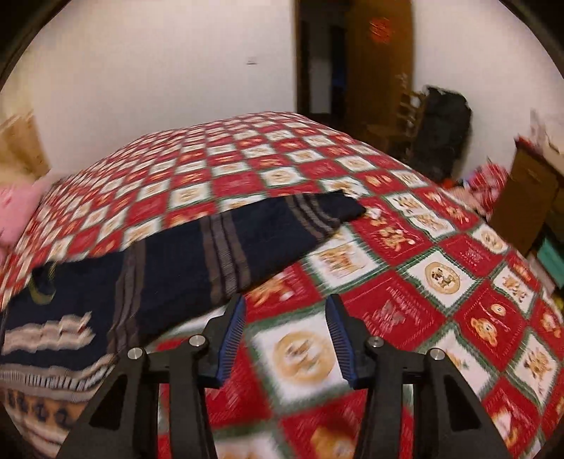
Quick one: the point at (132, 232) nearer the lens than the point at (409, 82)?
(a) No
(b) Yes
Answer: (b) Yes
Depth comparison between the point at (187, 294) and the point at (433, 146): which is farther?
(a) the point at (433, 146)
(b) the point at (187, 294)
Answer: (a) the point at (433, 146)
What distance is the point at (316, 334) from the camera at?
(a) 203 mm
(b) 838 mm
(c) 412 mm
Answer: (a) 203 mm
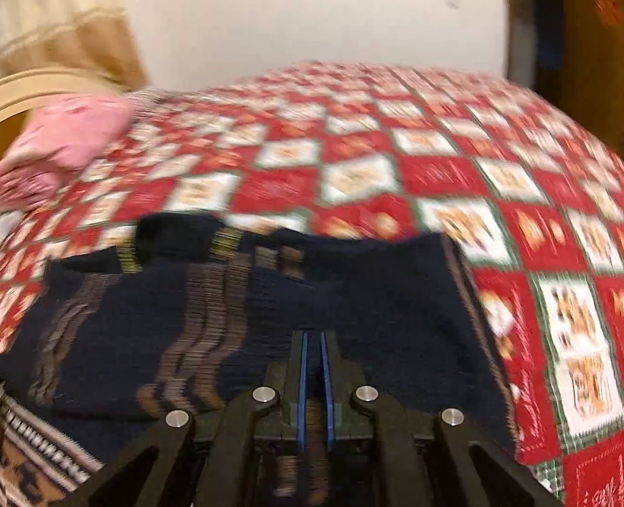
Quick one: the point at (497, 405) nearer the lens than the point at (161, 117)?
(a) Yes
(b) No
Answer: (a) Yes
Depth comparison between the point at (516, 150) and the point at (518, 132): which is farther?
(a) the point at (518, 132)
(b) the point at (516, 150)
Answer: (a) the point at (518, 132)
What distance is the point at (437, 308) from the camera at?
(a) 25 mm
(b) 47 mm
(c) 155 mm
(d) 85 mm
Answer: (c) 155 mm
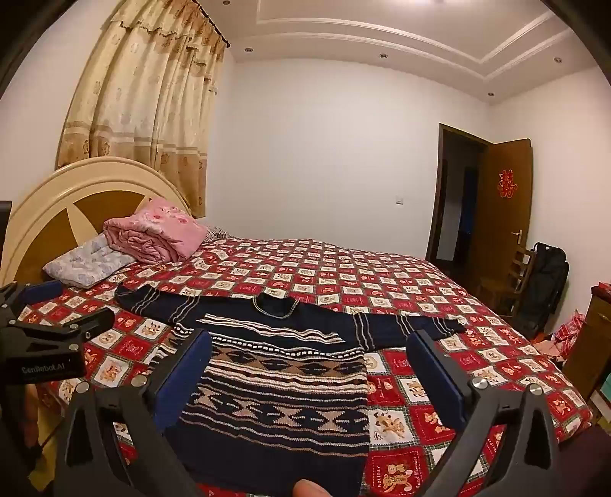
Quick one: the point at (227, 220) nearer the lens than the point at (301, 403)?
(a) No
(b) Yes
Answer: (a) No
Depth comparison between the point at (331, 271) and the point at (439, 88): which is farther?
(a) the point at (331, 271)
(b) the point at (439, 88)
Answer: (b) the point at (439, 88)
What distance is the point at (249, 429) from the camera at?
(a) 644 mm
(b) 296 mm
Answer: (b) 296 mm
